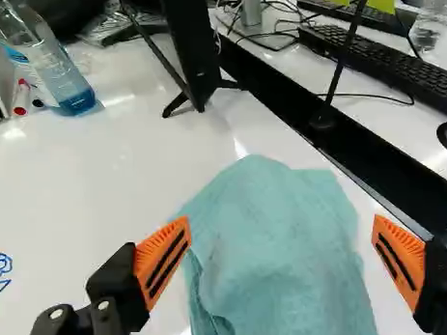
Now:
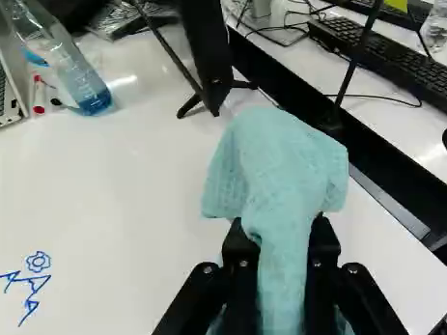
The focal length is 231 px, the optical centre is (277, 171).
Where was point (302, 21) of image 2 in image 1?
[292, 28]
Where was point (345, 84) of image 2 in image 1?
[334, 83]
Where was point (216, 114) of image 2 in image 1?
[202, 110]
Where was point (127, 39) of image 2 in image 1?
[118, 45]
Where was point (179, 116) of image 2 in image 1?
[164, 115]
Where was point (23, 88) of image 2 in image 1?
[5, 90]
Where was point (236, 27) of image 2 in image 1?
[226, 34]
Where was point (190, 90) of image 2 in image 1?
[177, 89]
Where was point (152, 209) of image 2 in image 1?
[128, 208]
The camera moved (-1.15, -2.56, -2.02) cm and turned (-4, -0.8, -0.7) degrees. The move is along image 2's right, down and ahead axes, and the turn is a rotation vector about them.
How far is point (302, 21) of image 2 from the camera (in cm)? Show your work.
Match in image 1: (292, 28)
Lens distortion: small
Without the rotation = (292, 28) rotated by (4, 0.8, 0.7) degrees = (298, 5)
Shift in y = 5 - 21 = -16 px
Pixels from centre = 5 - 171 = -166 px
Depth = (focal length * move down - pixels from centre * move ahead) / shift = (231 * (-2.56) - (-166) * (-2.02)) / (-16) = (-591.36 - 335.32) / (-16) = -926.68 / (-16) = 57.9 cm
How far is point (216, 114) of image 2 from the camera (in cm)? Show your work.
Match in image 1: (202, 110)
Lens distortion: small
Without the rotation = (202, 110) rotated by (4, 0.8, 0.7) degrees = (205, 92)
Shift in y = 92 - 114 = -22 px
Pixels from centre = 92 - 171 = -79 px
Depth = (focal length * move down - pixels from centre * move ahead) / shift = (231 * (-2.56) - (-79) * (-2.02)) / (-22) = (-591.36 - 159.58) / (-22) = -750.94 / (-22) = 34.1 cm
